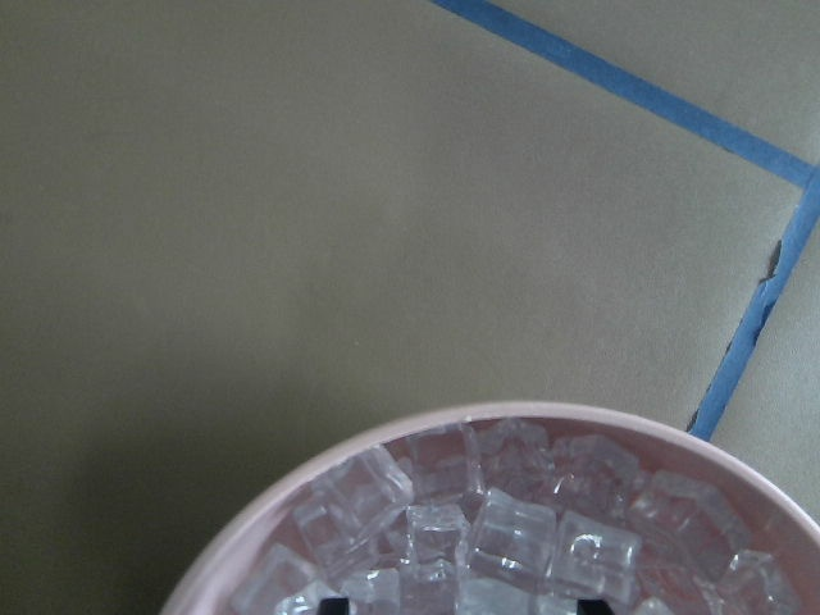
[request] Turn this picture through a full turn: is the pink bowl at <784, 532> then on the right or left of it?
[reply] Right
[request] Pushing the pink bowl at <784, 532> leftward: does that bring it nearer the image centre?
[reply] Yes
